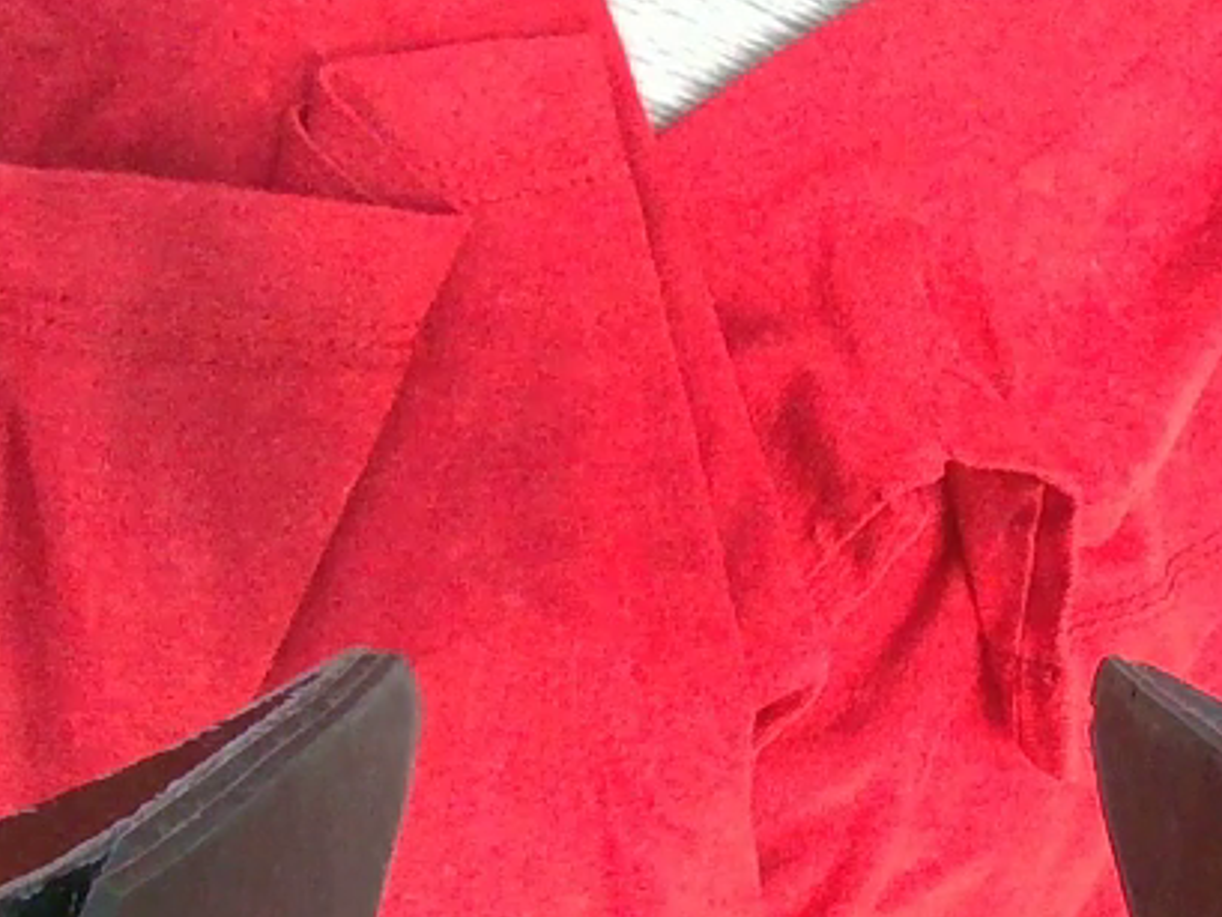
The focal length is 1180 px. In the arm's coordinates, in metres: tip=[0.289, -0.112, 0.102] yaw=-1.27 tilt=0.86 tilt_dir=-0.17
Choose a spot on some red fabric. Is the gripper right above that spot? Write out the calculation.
Red fabric: pixel (285, 312)
Where the gripper would land: (570, 591)
Gap right in the picture ≈ -0.044 m
Gap up in the picture ≈ 0.048 m
Picture right, in the arm's axes = (cos(yaw), sin(yaw)) = (cos(-1.27), sin(-1.27)) = (0.296, -0.955)
Picture up, in the arm's axes = (-sin(yaw), cos(yaw)) = (0.955, 0.296)
Move = gap right · picture right + gap up · picture up = -0.044 · (0.296, -0.955) + 0.048 · (0.955, 0.296) = (0.033, 0.056) m
Target = tip + move = (0.289, -0.112) + (0.033, 0.056) = (0.322, -0.056) m
Length of the move = √(0.033² + 0.056²) = 0.065 m
Lined up (within 0.02 m)? 0.065 ≥ 0.02, so no
